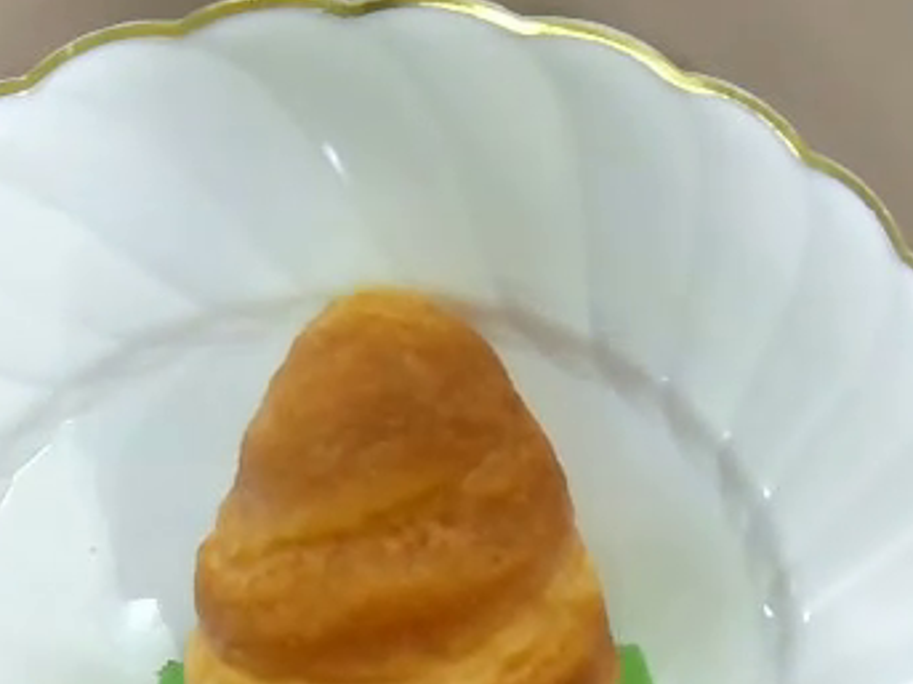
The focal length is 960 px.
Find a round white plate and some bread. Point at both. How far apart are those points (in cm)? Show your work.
Round white plate: at (38, 318), depth ≈ 12.1 cm
Bread: at (405, 586), depth ≈ 10.2 cm
Offset across the image ≈ 5.7 cm
Depth offset = 12.1 − 10.2 = 1.9 cm
Straight-line distance = √(offset across the image² + depth offset²) = √(5.7² + 1.9²) = 6.0 cm
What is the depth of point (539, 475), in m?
0.11
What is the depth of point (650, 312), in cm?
12.0
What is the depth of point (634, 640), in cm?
14.4
